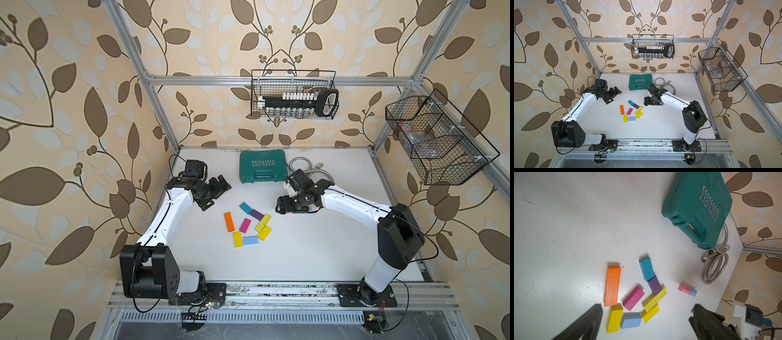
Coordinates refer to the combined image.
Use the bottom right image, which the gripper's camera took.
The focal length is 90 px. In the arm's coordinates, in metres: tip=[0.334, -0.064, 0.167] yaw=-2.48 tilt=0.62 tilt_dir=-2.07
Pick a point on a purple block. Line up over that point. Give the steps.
Purple block: pixel (654, 285)
Spot straight below the gripper: (613, 266)
Error right in the image ≈ 0.114 m
Error up in the image ≈ -0.078 m
Image right, in the arm's axes = (cos(yaw), sin(yaw)) = (cos(-2.48), sin(-2.48)) = (-0.789, -0.614)
Image up, in the arm's axes = (-sin(yaw), cos(yaw)) = (0.614, -0.789)
Move = error right · image right + error up · image up = 0.114 · (-0.789, -0.614) + (-0.078) · (0.614, -0.789) = (-0.138, -0.008) m
Goal = tip + move = (0.334, -0.064) + (-0.138, -0.008) = (0.196, -0.072) m
Length of the move = √((-0.138)² + (-0.008)²) = 0.138 m
Already lined up (within 0.02 m)? 0.138 ≥ 0.02, so no
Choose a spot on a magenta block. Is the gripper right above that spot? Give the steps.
Magenta block: pixel (633, 298)
Spot straight below the gripper: (613, 266)
Error right in the image ≈ 0.045 m
Error up in the image ≈ -0.094 m
Image right, in the arm's axes = (cos(yaw), sin(yaw)) = (cos(-2.48), sin(-2.48)) = (-0.789, -0.614)
Image up, in the arm's axes = (-sin(yaw), cos(yaw)) = (0.614, -0.789)
Move = error right · image right + error up · image up = 0.045 · (-0.789, -0.614) + (-0.094) · (0.614, -0.789) = (-0.093, 0.047) m
Goal = tip + move = (0.334, -0.064) + (-0.093, 0.047) = (0.241, -0.017) m
Length of the move = √((-0.093)² + 0.047²) = 0.104 m
Lined up (within 0.02 m)? 0.104 ≥ 0.02, so no
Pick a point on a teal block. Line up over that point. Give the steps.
Teal block: pixel (645, 268)
Spot straight below the gripper: (613, 266)
Error right in the image ≈ 0.084 m
Error up in the image ≈ -0.021 m
Image right, in the arm's axes = (cos(yaw), sin(yaw)) = (cos(-2.48), sin(-2.48)) = (-0.789, -0.614)
Image up, in the arm's axes = (-sin(yaw), cos(yaw)) = (0.614, -0.789)
Move = error right · image right + error up · image up = 0.084 · (-0.789, -0.614) + (-0.021) · (0.614, -0.789) = (-0.079, -0.035) m
Goal = tip + move = (0.334, -0.064) + (-0.079, -0.035) = (0.255, -0.099) m
Length of the move = √((-0.079)² + (-0.035)²) = 0.086 m
Already lined up (within 0.02 m)? 0.086 ≥ 0.02, so no
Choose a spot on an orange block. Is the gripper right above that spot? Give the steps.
Orange block: pixel (612, 286)
Spot straight below the gripper: (613, 266)
Error right in the image ≈ -0.007 m
Error up in the image ≈ -0.044 m
Image right, in the arm's axes = (cos(yaw), sin(yaw)) = (cos(-2.48), sin(-2.48)) = (-0.789, -0.614)
Image up, in the arm's axes = (-sin(yaw), cos(yaw)) = (0.614, -0.789)
Move = error right · image right + error up · image up = -0.007 · (-0.789, -0.614) + (-0.044) · (0.614, -0.789) = (-0.021, 0.039) m
Goal = tip + move = (0.334, -0.064) + (-0.021, 0.039) = (0.313, -0.025) m
Length of the move = √((-0.021)² + 0.039²) = 0.044 m
Lined up (within 0.02 m)? 0.044 ≥ 0.02, so no
